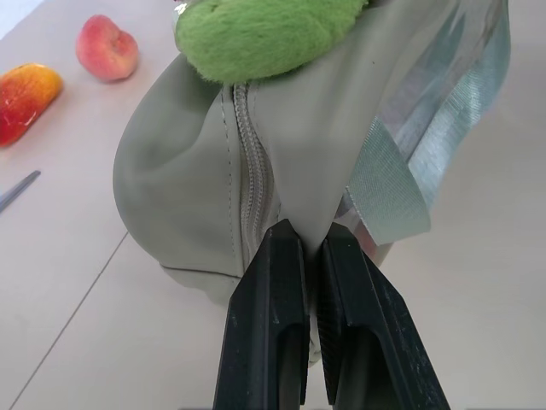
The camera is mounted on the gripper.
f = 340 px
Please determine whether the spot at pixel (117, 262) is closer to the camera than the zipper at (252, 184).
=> No.
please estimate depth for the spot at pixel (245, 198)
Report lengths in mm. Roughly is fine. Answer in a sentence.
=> It's roughly 105 millimeters from the lens.
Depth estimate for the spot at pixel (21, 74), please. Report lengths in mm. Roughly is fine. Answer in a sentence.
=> The spot at pixel (21, 74) sits about 341 millimeters away.
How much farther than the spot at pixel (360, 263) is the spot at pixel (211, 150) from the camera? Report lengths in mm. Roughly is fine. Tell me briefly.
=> Around 22 millimeters deeper.
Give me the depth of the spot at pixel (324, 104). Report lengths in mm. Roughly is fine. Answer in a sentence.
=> That's 82 millimeters.
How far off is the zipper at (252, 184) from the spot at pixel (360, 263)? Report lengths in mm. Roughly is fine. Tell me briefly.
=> ~41 millimeters
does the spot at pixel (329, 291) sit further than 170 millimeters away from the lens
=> No.
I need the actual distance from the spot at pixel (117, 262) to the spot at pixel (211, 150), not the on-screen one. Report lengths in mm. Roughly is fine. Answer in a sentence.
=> The distance is about 196 millimeters.
